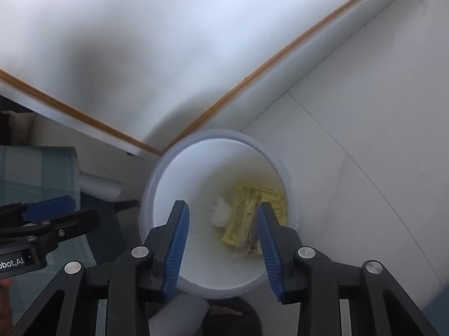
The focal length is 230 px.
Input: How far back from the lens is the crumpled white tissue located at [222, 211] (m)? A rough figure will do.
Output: 0.40
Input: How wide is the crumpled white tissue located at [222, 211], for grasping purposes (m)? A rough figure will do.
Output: 0.04
